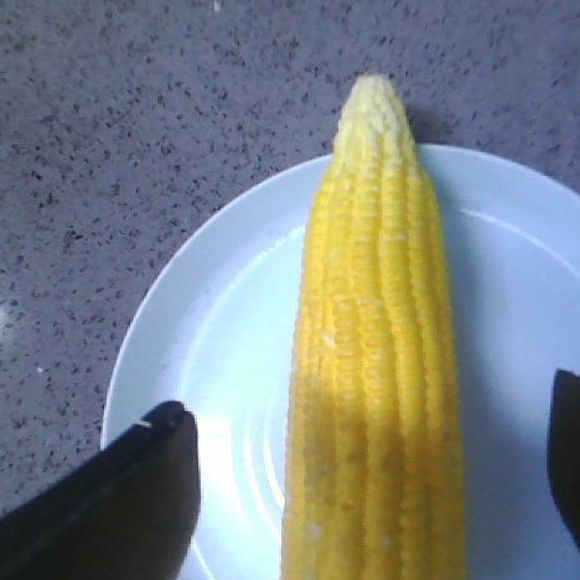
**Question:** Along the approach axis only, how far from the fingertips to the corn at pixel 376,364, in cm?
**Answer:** Estimated 4.2 centimeters.

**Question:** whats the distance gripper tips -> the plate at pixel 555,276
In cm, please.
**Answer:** The plate at pixel 555,276 is 10.4 centimeters away.

